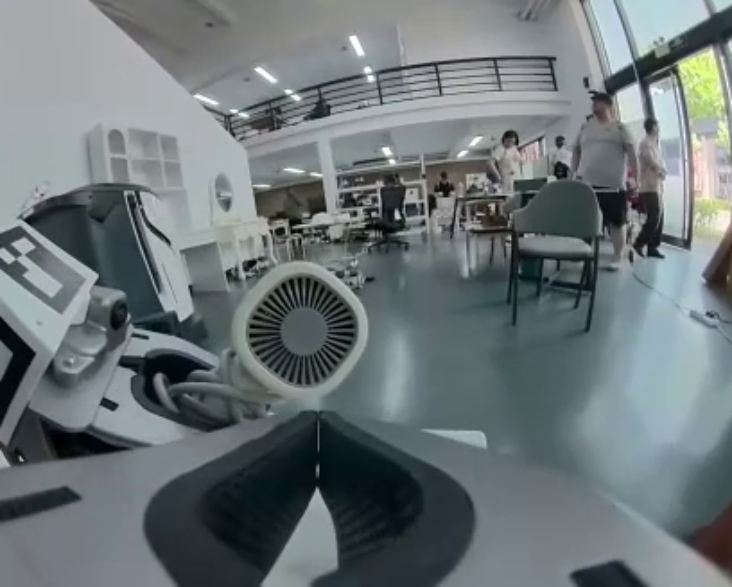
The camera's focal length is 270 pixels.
the depth at point [454, 426]? Tell me briefly.
I'd say 89 centimetres.

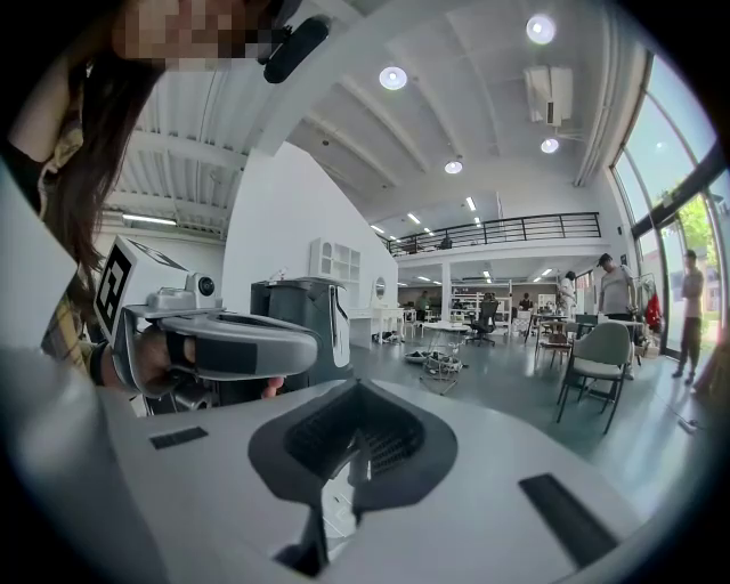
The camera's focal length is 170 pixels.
the depth at point [513, 364]? Tell me briefly.
I'd say 192 centimetres.

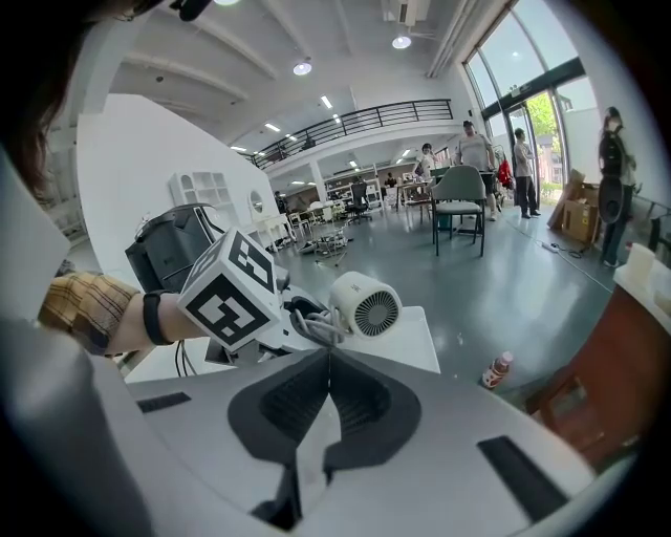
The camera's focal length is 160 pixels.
the depth at point [246, 270]? Tell me briefly.
I'd say 11 centimetres.

